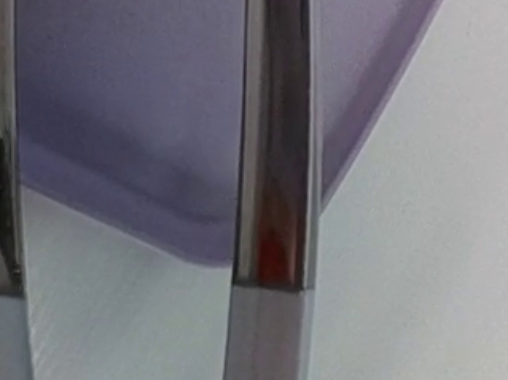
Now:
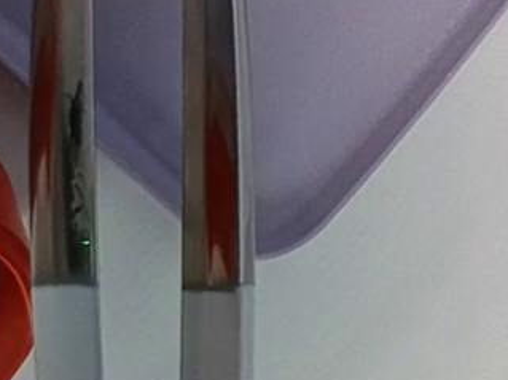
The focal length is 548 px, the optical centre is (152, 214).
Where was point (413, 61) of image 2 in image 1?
out of view
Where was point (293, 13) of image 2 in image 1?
out of view
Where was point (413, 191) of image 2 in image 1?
[427, 137]
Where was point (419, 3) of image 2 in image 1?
out of view
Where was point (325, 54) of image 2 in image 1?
hidden
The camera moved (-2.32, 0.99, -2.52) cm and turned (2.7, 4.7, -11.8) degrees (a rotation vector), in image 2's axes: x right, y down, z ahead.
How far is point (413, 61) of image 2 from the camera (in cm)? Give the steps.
Match in image 1: out of view, so can't triangulate
Depth: about 18.6 cm
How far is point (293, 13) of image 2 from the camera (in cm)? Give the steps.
Match in image 1: out of view, so can't triangulate
Depth: about 16.2 cm
